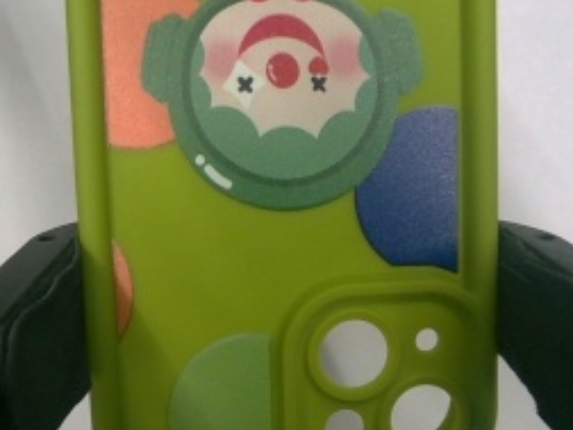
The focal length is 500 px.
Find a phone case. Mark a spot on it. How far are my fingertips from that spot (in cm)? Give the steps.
Where the fingertips would meet: pixel (286, 244), depth: about 11.2 cm
Phone case: pixel (283, 62), depth: about 7.9 cm
Ahead = object depth - fingertip depth = 7.9 - 11.2 = -3.3 cm
Right of the fingertips: about -0.3 cm
Down from the fingertips: about -3.1 cm
Total distance = sqrt(ahead^2 + right^2 + down^2) = sqrt((-3.3)^2 + (-0.3)^2 + (-3.1)^2) = 4.5 cm
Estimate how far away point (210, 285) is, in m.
0.083
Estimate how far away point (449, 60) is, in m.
0.080
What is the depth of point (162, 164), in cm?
8.0
